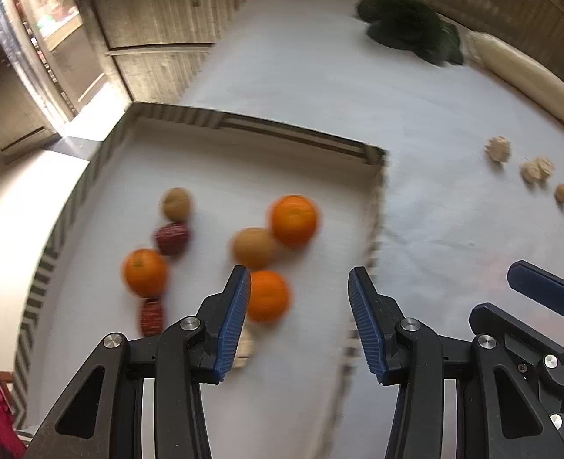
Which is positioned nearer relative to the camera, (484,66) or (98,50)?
(484,66)

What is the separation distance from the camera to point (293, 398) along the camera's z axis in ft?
0.478

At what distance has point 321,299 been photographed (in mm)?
170

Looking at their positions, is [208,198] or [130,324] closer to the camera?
[130,324]

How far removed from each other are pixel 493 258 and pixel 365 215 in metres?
0.126

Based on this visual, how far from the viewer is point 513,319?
7.7cm

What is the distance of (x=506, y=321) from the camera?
0.078 meters

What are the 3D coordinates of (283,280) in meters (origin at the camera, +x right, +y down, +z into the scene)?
(0.001, 0.030, 0.156)

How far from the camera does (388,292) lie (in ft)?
0.563

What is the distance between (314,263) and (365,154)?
8.6cm

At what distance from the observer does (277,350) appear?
0.517 ft

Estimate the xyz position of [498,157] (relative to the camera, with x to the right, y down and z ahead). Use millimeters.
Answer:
(225, -71, 205)

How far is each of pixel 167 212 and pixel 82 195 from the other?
0.283 ft

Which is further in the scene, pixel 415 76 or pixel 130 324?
pixel 415 76

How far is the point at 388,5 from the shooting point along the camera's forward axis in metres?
0.250

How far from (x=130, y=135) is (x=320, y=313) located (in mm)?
220

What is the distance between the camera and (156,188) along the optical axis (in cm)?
20.0

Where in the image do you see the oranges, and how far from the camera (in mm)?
(294, 220), 162 mm
